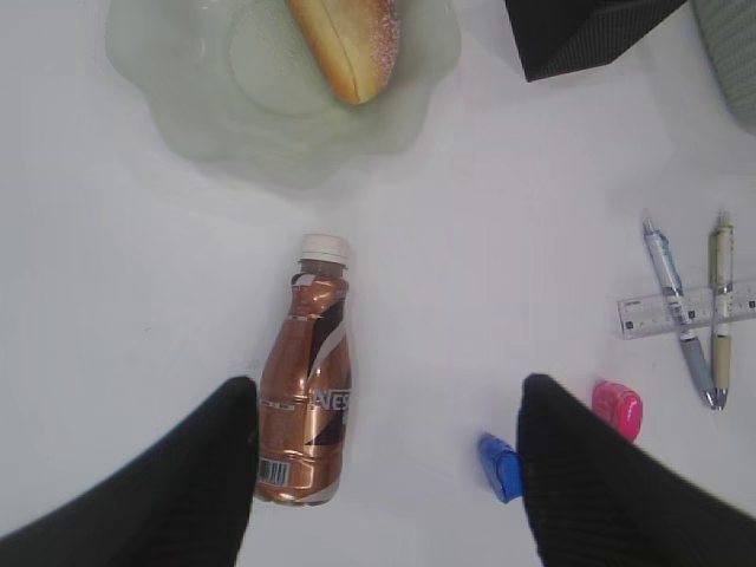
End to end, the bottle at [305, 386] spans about 161 mm.
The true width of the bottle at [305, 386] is 52 mm.
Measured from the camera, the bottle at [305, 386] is 347 mm away.
